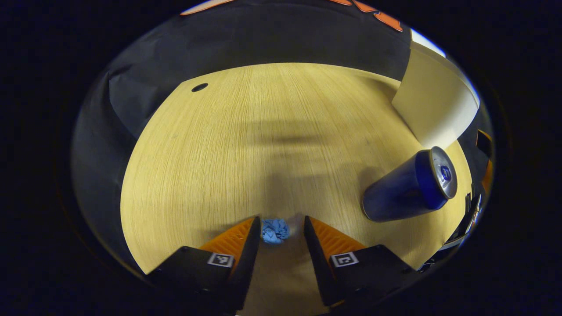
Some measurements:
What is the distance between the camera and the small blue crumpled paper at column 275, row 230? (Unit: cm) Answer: 12.4
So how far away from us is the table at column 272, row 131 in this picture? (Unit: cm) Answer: 20.1
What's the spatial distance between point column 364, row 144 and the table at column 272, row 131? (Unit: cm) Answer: 14.5
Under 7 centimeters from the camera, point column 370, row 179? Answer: No.
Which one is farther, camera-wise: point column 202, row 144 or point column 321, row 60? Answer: point column 321, row 60
